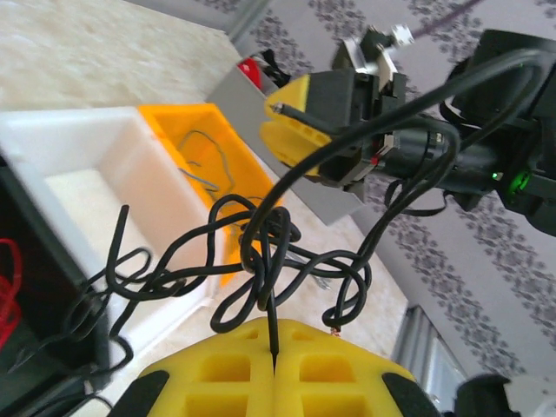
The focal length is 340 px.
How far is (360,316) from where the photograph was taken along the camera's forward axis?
1.772 feet

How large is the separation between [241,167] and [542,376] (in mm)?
710

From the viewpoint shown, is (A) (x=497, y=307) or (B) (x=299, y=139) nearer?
(B) (x=299, y=139)

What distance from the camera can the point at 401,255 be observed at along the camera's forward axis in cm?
71.8

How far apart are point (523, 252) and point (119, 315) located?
0.68 meters

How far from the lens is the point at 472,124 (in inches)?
10.32

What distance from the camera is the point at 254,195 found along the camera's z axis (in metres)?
0.40

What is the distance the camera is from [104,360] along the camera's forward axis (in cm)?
20.5

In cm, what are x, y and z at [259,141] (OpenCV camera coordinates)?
(-2.1, -11.5, 56.0)

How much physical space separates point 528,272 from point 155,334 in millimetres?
665

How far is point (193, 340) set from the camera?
12.35 inches

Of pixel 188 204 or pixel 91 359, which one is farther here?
pixel 188 204

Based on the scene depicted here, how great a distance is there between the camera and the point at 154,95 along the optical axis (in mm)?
462

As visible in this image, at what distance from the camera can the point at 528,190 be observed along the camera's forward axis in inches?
9.80

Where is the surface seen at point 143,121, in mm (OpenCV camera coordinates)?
(-114, -80, 301)

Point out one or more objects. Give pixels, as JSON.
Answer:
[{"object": "knotted cables", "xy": [261, 252]}]

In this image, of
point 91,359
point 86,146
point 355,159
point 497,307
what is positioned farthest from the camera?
point 497,307

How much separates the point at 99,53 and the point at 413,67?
0.52 metres
